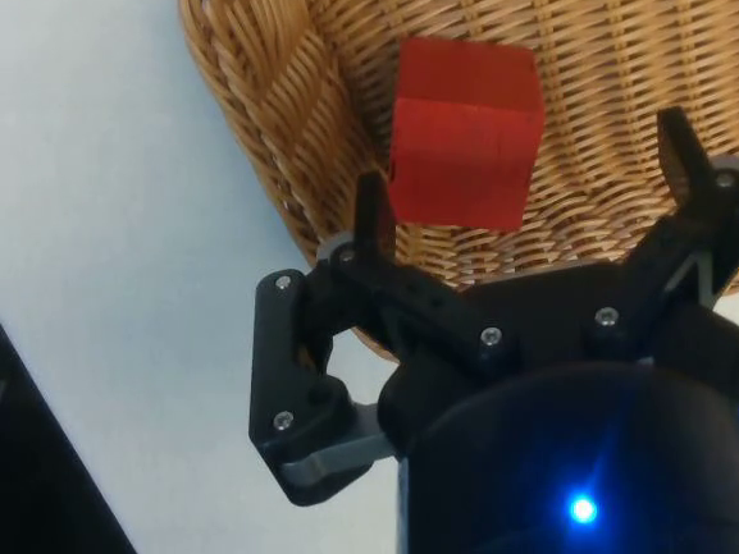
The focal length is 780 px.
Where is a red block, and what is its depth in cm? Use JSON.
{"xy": [461, 133], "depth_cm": 25.6}
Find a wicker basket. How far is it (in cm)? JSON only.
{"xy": [256, 55], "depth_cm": 25.5}
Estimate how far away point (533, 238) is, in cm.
33.9
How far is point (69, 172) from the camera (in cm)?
35.0
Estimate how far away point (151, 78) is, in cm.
32.1
